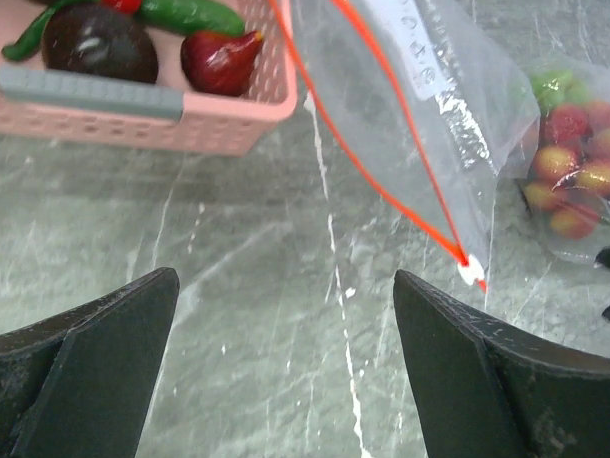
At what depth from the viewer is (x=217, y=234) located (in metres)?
0.275

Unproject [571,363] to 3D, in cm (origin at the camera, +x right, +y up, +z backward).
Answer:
(4.5, -2.3, -6.6)

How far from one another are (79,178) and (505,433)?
0.262m

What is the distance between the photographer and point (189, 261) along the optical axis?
0.860 ft

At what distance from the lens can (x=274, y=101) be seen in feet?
0.800

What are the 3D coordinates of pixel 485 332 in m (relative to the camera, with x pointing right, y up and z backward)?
(0.040, -0.023, -0.087)

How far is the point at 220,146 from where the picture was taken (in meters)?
0.272

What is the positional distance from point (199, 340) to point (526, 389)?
218 millimetres

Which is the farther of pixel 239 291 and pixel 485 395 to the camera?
pixel 239 291

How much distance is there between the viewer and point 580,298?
413mm

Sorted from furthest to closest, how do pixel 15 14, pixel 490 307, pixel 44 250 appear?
pixel 490 307
pixel 15 14
pixel 44 250

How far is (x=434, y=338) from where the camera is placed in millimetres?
107

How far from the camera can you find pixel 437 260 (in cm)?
34.8

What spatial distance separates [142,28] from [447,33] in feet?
0.657

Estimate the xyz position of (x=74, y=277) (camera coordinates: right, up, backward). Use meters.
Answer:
(-0.139, -0.029, -0.232)

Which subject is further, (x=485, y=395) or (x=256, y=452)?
(x=256, y=452)

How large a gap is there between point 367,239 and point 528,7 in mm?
442

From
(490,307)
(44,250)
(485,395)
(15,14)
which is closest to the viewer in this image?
(485,395)

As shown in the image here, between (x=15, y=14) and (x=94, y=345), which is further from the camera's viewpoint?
(x=15, y=14)

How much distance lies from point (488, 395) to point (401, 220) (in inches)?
10.76

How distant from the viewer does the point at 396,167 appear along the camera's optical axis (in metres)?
0.357

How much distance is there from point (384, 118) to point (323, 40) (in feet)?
0.299

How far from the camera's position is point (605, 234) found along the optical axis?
1.202ft
